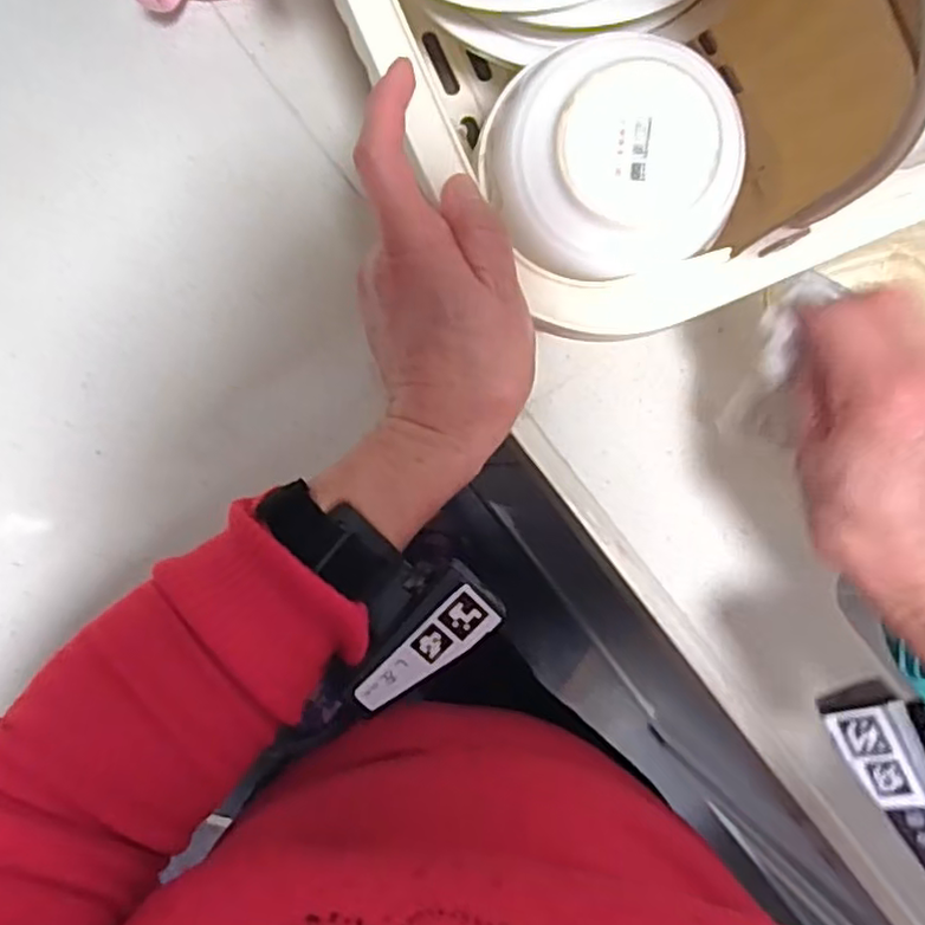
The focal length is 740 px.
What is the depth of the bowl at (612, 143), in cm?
30.3
